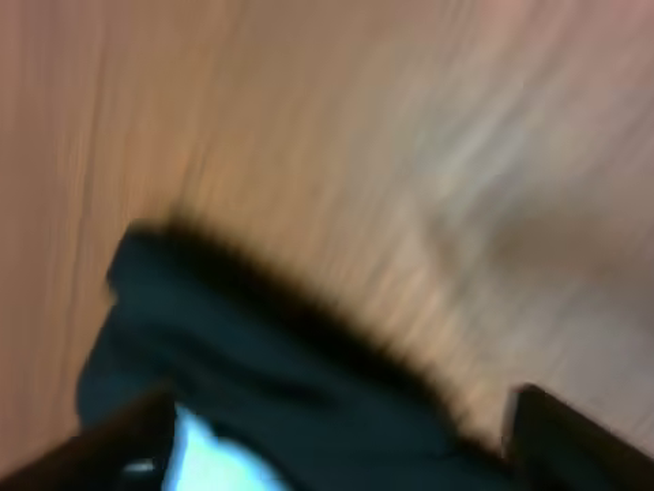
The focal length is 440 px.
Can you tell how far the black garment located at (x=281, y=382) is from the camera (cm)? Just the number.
21.7

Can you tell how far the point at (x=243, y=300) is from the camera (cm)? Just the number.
22.5

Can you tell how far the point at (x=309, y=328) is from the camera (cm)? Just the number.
21.4

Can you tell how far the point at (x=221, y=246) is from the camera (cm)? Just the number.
23.6

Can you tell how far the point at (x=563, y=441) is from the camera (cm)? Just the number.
7.3

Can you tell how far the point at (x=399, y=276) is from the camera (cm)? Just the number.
18.2

